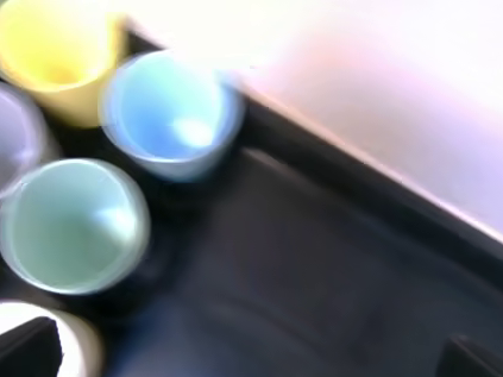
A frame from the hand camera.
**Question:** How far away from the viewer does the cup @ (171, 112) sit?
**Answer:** It's 0.255 m away.

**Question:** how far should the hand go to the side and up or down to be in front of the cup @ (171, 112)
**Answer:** Translate 0.054 m to the left and 0.012 m up.

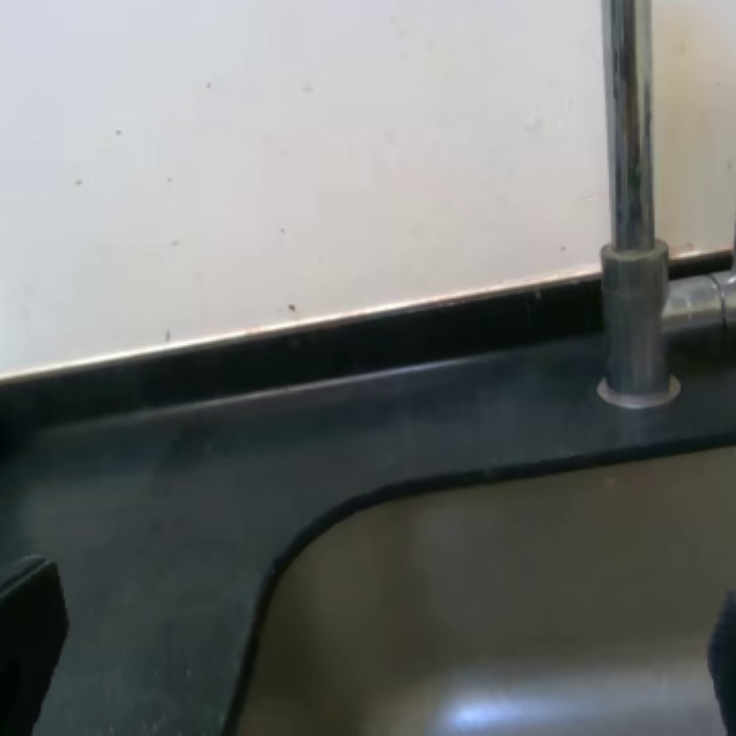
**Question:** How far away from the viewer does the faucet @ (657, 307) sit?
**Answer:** It's 0.382 m away.

